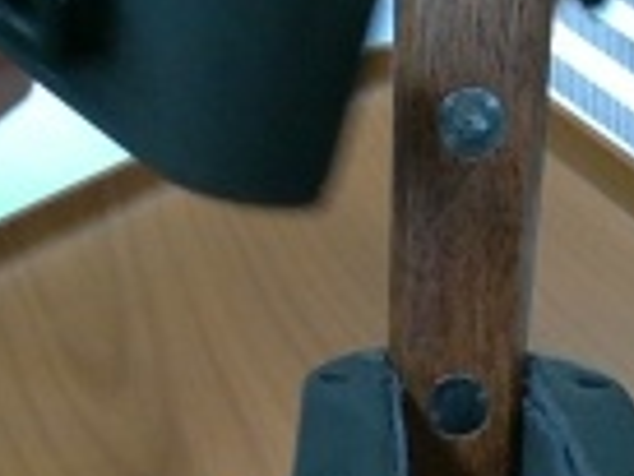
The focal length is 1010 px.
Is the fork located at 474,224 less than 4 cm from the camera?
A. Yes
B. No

B. No

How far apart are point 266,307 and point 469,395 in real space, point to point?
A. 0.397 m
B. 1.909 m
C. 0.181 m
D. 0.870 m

C. 0.181 m

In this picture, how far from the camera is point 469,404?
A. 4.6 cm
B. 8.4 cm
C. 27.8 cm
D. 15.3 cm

B. 8.4 cm

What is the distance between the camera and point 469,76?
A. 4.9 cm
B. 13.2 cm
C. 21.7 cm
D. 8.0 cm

D. 8.0 cm

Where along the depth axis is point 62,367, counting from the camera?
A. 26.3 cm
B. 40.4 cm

A. 26.3 cm

